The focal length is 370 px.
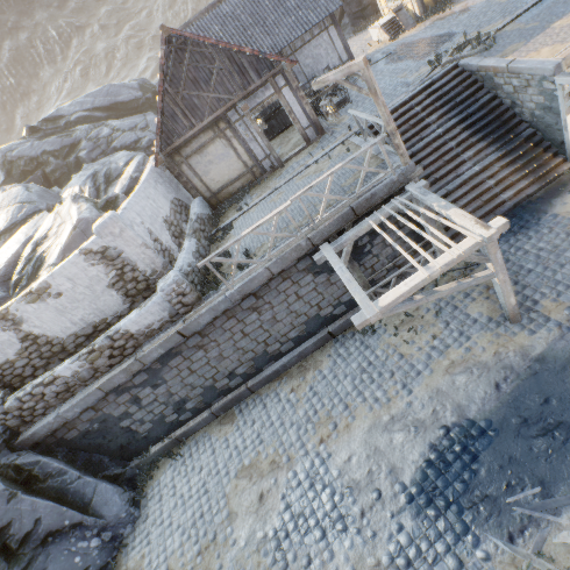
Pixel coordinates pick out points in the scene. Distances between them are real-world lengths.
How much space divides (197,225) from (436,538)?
439 inches

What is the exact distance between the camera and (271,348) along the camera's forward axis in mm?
11828

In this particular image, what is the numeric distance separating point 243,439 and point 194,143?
10.4m

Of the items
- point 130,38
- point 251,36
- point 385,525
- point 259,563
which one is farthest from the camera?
point 130,38

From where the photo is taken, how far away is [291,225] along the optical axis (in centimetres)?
1126

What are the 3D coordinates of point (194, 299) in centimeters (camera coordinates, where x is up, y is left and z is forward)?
(-38, 252, 1079)

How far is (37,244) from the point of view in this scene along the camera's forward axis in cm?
1578

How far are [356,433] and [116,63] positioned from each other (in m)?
79.5

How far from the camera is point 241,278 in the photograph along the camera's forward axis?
10.5 m

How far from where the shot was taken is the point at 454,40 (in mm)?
14022

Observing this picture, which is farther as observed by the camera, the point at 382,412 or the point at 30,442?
the point at 30,442

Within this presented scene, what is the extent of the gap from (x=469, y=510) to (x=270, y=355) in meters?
6.58

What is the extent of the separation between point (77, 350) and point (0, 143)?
86.2m

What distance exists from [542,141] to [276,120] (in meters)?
11.5

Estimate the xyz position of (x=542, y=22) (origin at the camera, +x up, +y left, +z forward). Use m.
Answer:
(8.45, -8.30, 10.98)

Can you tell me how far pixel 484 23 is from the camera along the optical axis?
13.4 meters

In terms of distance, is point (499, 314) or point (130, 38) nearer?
point (499, 314)

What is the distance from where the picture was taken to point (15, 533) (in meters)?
10.4

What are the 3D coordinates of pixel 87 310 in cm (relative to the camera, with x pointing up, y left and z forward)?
(-69, 573, 1138)

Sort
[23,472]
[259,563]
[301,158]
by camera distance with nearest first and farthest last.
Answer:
[259,563] → [23,472] → [301,158]

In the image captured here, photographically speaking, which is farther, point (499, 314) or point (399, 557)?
point (499, 314)

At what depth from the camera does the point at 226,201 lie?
15084 millimetres

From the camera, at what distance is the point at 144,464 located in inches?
496
